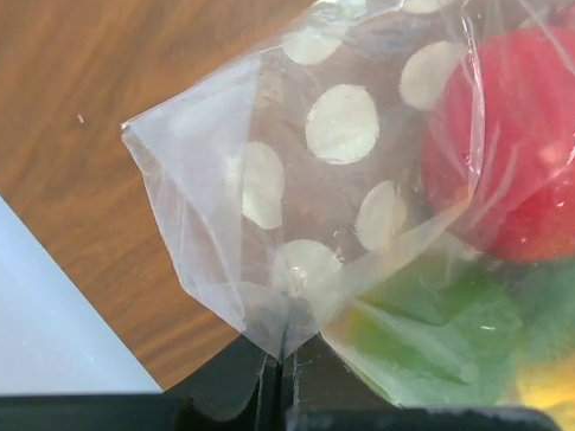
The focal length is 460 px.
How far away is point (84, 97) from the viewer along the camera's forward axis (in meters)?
0.277

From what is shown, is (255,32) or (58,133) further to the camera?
(58,133)

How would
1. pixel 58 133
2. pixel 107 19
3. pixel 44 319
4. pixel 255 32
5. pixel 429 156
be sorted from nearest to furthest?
pixel 429 156 → pixel 255 32 → pixel 107 19 → pixel 58 133 → pixel 44 319

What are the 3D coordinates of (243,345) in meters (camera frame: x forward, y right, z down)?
(0.100, -0.009, 0.028)

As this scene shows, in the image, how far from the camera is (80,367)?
357 millimetres

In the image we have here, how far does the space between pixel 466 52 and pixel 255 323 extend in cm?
15.9

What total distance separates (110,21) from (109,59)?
2.0 centimetres

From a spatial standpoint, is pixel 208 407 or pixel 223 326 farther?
pixel 223 326

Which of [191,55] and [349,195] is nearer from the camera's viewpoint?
[349,195]

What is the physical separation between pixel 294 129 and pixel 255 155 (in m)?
0.022

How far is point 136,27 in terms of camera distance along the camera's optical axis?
0.819 ft

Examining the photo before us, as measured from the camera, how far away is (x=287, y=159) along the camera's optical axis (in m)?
0.219

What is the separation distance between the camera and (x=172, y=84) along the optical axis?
0.256 m

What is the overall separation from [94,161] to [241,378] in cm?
24.6

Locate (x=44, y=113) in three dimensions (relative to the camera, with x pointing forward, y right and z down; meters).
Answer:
(0.291, -0.148, -0.063)

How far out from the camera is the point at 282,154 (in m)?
0.220

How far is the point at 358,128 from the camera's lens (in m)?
0.218

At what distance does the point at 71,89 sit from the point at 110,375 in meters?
0.218

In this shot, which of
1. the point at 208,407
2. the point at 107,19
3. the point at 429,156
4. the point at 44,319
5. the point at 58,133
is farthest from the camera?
the point at 44,319

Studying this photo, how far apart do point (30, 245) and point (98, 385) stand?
119 mm

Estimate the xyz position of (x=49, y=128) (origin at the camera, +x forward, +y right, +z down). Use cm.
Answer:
(29.4, -14.7, -5.4)

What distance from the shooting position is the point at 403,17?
21.1 centimetres

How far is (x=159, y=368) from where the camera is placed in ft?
1.141
